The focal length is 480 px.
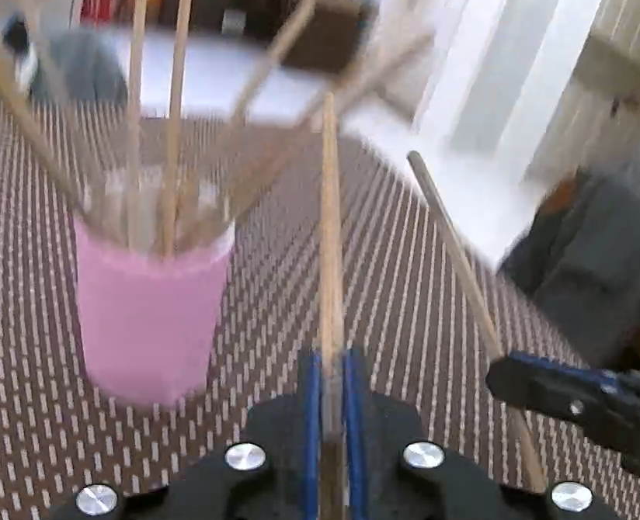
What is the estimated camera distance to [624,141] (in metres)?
3.779

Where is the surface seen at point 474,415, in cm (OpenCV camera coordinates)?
(11.2, 11.4, 32.3)

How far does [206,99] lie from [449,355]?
2.726 meters

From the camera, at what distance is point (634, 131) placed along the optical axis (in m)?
3.763

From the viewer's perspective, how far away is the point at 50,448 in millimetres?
208

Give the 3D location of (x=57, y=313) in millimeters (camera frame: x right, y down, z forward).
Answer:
(-173, 36, 281)

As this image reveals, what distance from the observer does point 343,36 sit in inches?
147.09

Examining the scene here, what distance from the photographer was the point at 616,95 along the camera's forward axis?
327.9cm

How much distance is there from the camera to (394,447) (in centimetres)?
8.2

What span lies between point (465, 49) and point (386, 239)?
298.0cm

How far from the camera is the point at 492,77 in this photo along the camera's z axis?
300.7 centimetres

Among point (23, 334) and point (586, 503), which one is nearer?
point (586, 503)

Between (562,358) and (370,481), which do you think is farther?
(562,358)

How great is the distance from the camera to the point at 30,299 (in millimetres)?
282

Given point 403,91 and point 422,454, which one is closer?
point 422,454

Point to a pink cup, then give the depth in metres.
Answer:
(150, 313), 0.214 metres

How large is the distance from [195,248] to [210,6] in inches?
181.54

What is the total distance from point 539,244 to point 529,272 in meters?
0.052
